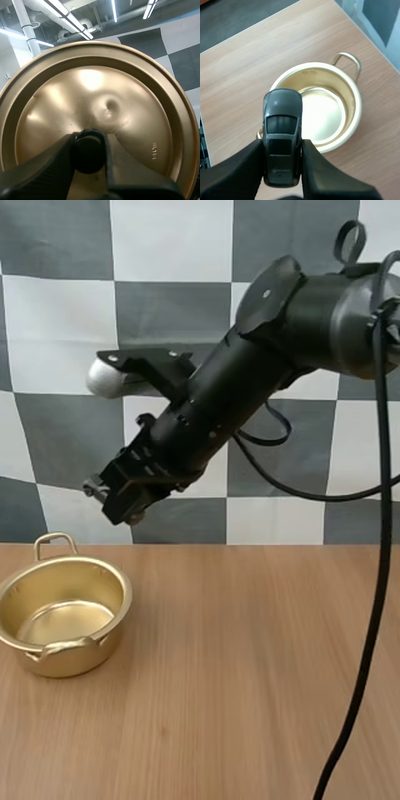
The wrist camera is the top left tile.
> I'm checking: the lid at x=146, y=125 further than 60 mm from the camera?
yes
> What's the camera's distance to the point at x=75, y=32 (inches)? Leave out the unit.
193.6
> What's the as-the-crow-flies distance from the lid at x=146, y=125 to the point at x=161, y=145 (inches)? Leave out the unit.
0.9
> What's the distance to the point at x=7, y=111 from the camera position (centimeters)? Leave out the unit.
14.5
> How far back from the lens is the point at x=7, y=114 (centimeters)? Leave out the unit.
14.4
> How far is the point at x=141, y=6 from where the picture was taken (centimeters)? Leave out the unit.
498.6
